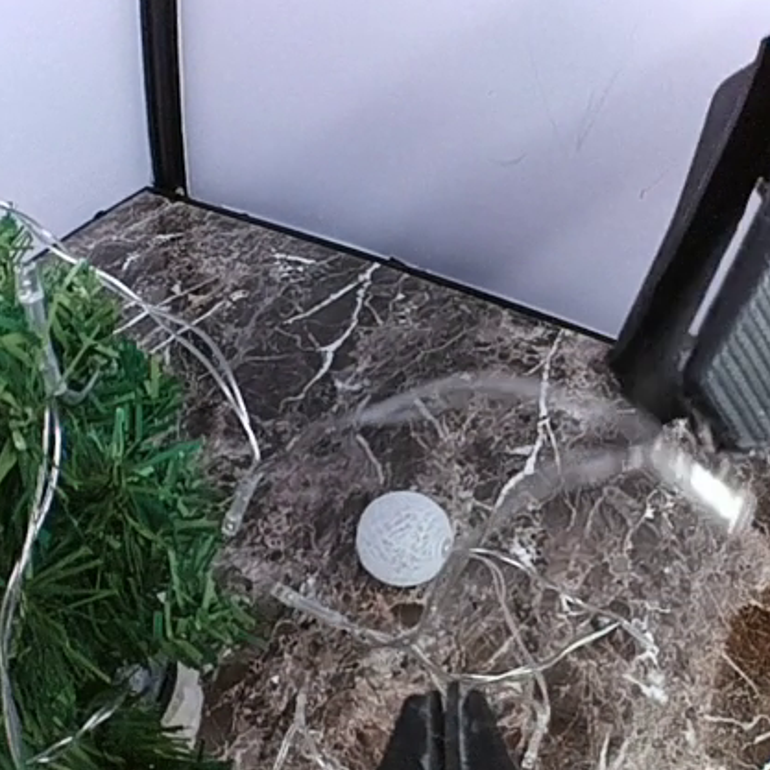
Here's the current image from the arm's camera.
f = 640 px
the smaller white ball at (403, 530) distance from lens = 35.0 centimetres
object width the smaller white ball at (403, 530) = 5.4 centimetres
